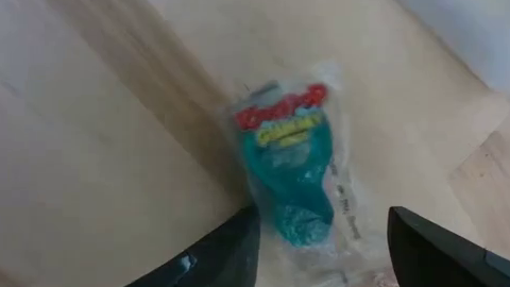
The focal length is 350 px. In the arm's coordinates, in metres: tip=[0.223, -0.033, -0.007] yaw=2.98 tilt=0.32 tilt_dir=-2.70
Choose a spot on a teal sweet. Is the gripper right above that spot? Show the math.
Teal sweet: pixel (291, 180)
Where the gripper would land: (333, 226)
Offset right in the image ≈ -0.015 m
Offset up in the image ≈ 0.016 m
Image right, in the arm's axes = (cos(yaw), sin(yaw)) = (cos(2.98), sin(2.98)) = (-0.987, 0.161)
Image up, in the arm's axes = (-sin(yaw), cos(yaw)) = (-0.161, -0.987)
Move = offset right × image right + offset up × image up = -0.015 × (-0.987, 0.161) + 0.016 × (-0.161, -0.987) = (0.012, -0.018) m
Target = tip + move = (0.223, -0.033) + (0.012, -0.018) = (0.235, -0.051) m
Length of the move = √(0.012² + (-0.018)²) = 0.022 m
Lined up (within 0.02 m)? 0.022 ≥ 0.02, so no
